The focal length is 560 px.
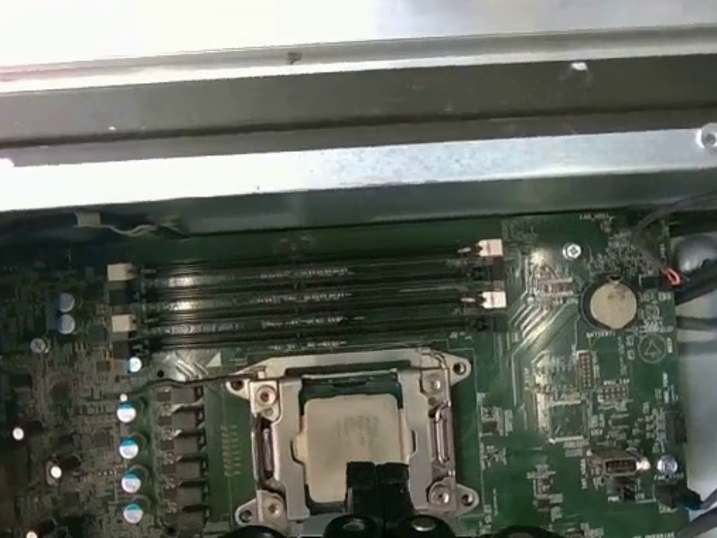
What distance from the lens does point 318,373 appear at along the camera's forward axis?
0.23 m

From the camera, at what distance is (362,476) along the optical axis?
0.15 meters

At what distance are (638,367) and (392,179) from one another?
0.20 meters

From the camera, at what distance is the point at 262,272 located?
23.5 centimetres

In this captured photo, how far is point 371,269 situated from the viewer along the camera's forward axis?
0.24m

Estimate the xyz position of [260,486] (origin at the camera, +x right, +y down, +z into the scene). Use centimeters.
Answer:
(-4.0, 8.9, 22.9)

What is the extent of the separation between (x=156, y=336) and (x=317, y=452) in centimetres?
8.2

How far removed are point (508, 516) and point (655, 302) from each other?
0.11m

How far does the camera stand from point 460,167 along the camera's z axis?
0.09 meters

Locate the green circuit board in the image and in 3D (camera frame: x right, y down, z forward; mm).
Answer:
[555, 407], at (84, 59, 242)

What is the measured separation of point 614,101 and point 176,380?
0.20 meters

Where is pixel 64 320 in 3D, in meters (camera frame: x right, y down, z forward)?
(-0.119, 0.021, 0.223)

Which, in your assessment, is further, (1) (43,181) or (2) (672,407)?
(2) (672,407)

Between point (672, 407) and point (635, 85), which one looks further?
point (672, 407)

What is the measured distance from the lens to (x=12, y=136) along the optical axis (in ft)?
0.28

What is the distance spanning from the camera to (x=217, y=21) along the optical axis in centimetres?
26.1

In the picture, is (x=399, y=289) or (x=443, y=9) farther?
(x=443, y=9)

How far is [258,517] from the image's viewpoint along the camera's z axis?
0.758ft
